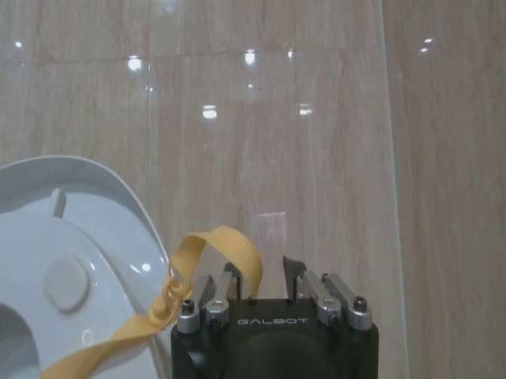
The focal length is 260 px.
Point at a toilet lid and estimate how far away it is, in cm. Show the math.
Location: (72, 260)
Edge pixels: (13, 212), (92, 344)
Size in pixels = √((92 - 13)² + (344 - 212)²) = 154 px
Actual size ≈ 12.1 cm
Depth = focal length × actual size / size in pixels = 260 × 12.1 / 154 = 20.4 cm
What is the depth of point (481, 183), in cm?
31.4
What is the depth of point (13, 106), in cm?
50.3
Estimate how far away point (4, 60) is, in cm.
51.4
